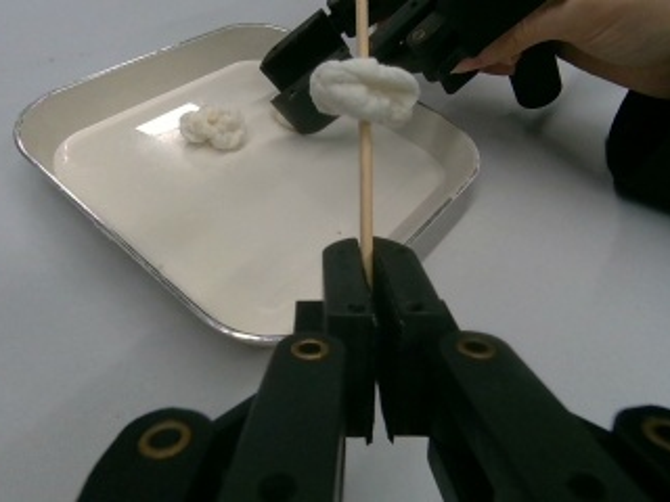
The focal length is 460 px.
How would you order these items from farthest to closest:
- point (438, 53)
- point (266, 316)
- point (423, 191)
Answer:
point (423, 191) > point (438, 53) > point (266, 316)

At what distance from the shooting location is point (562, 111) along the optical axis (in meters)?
0.28

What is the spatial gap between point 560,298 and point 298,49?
0.16 meters

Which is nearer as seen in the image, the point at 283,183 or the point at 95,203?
the point at 95,203

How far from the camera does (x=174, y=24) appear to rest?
265 mm

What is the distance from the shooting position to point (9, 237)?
0.16 m

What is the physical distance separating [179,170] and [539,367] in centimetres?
15.9

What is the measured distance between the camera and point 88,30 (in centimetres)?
24.6

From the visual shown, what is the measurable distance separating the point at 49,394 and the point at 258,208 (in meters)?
0.10

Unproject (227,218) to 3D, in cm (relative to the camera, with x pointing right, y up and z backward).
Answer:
(-4.3, 1.3, -17.7)

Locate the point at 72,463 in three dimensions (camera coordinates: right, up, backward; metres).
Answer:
(-0.071, -0.057, -0.118)

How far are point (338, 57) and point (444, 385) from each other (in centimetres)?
18.6

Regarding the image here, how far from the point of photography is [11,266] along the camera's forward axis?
15.0cm

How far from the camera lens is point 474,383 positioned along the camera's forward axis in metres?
0.06

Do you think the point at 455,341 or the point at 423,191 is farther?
the point at 423,191

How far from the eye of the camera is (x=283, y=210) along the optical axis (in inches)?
7.29

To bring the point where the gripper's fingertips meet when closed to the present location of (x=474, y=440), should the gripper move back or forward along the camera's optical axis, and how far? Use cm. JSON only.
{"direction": "back", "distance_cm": 5.6}

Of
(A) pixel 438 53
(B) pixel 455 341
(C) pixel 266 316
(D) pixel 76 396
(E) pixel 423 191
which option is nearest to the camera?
(B) pixel 455 341

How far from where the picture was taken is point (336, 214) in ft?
0.62

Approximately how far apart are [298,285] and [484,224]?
0.304ft

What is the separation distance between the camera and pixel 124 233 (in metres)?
0.17

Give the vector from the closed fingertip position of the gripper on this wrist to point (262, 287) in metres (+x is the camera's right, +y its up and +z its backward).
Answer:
(-0.031, -0.006, -0.047)

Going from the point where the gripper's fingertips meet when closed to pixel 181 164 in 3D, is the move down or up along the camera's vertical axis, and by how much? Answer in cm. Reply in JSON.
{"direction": "up", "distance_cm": 4.5}

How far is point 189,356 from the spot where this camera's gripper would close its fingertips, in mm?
64

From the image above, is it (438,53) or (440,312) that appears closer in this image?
(440,312)

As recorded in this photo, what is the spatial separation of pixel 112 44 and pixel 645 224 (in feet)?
0.95

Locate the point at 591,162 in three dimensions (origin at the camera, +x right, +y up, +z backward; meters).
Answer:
(0.139, 0.048, -0.251)
